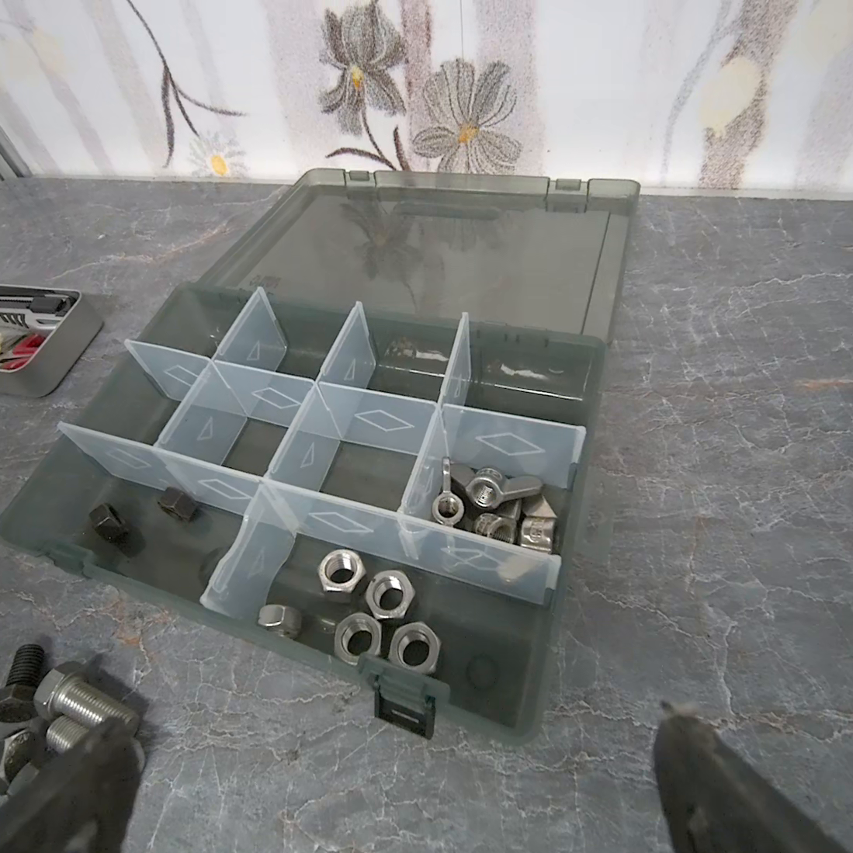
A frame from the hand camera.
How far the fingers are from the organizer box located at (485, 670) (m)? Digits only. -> 0.167
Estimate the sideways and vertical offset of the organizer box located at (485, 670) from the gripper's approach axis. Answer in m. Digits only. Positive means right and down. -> [0.045, 0.110]
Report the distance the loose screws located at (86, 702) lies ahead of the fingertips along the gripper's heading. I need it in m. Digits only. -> 0.119
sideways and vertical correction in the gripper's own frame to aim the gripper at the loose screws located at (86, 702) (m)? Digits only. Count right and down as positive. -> [-0.152, 0.133]
